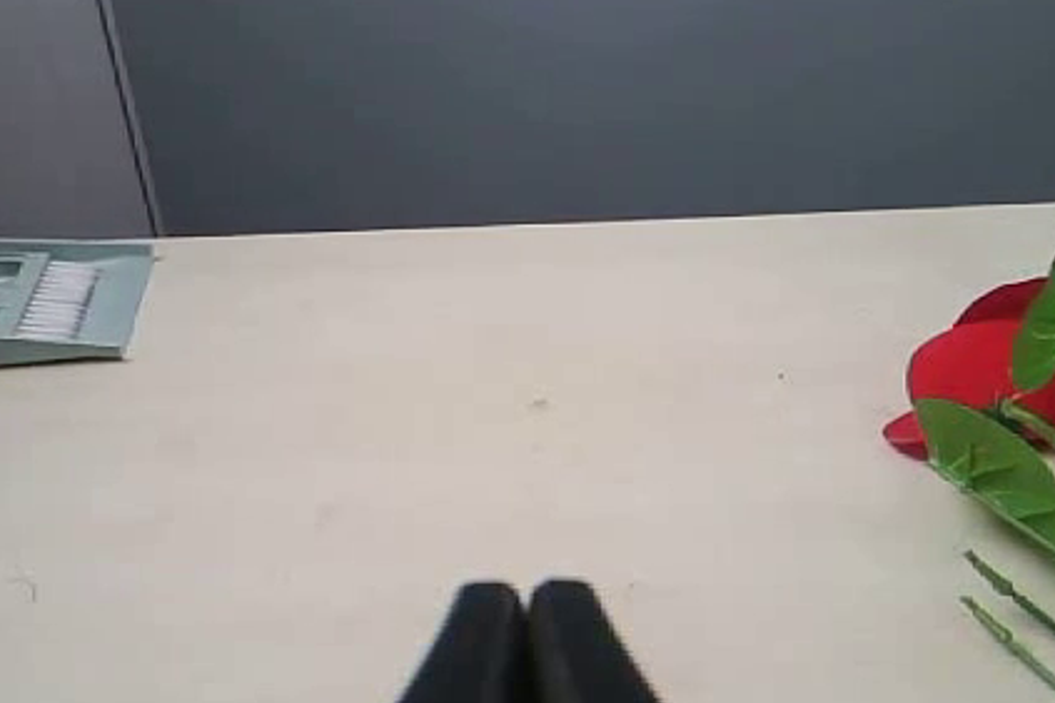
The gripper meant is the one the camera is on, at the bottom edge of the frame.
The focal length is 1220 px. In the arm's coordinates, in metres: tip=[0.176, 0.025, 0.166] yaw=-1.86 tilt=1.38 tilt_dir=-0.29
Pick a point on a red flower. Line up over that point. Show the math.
Red flower: at (1038, 367)
Where the gripper would land: below the image
Gap right in the image: about 0.183 m
Gap up in the image: about 0.288 m
Image right, in the arm's axes = (cos(yaw), sin(yaw)) = (cos(-1.86), sin(-1.86)) = (-0.285, -0.958)
Image up, in the arm's axes = (-sin(yaw), cos(yaw)) = (0.958, -0.285)
Move = gap right * image right + gap up * image up = 0.183 * (-0.285, -0.958) + 0.288 * (0.958, -0.285) = (0.224, -0.257) m
New position = tip + move = (0.176, 0.025) + (0.224, -0.257) = (0.400, -0.232) m
Distance to move = sqrt(0.224^2 + (-0.257)^2) = 0.341 m
Lined up to begin with (within 0.02 m)? 0.341 >= 0.02, so no
